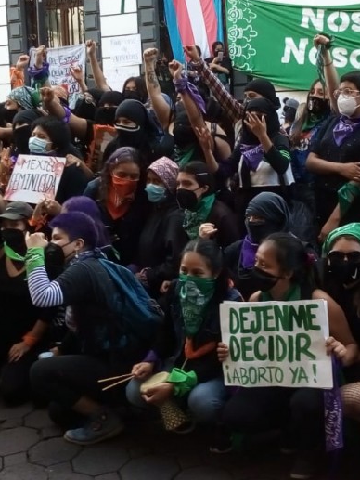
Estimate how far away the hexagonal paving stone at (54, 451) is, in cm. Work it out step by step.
Edges: (27, 459), (79, 447)
Real span ≈ 29.0 cm
Span in the image = sqrt((79 - 27)^2 + (459 - 447)^2) = 53 px
Focal length ≈ 750 px
Distance from the camera = focal length * real span / span in the image = 750 * 29.0 / 53 = 410.4 cm
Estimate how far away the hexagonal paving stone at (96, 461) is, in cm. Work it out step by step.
Edges: (70, 463), (129, 455)
Real span ≈ 31.1 cm
Span in the image = sqrt((129 - 70)^2 + (463 - 455)^2) = 60 px
Distance from the camera = focal length * real span / span in the image = 750 * 31.1 / 60 = 388.8 cm
